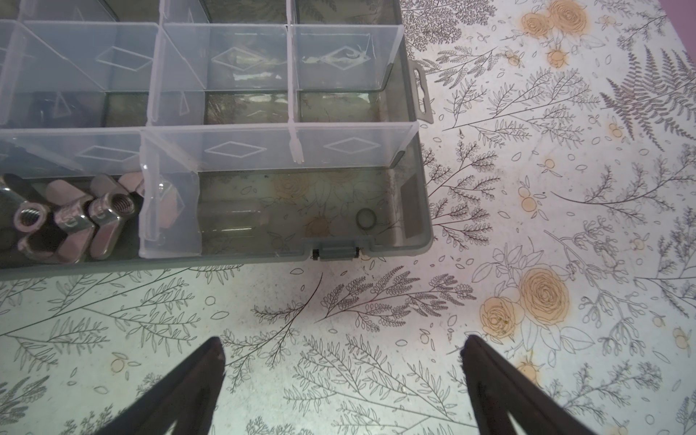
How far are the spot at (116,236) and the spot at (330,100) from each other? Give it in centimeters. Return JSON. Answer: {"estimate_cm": 17.4}
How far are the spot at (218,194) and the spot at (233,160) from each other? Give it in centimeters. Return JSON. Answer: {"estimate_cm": 3.0}
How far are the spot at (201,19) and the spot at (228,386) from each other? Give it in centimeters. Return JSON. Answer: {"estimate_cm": 24.8}
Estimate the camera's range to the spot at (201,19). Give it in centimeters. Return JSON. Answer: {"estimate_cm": 18.9}
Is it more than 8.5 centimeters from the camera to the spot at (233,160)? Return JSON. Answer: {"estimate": true}
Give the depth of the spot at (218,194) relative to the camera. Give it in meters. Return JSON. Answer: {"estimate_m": 0.178}
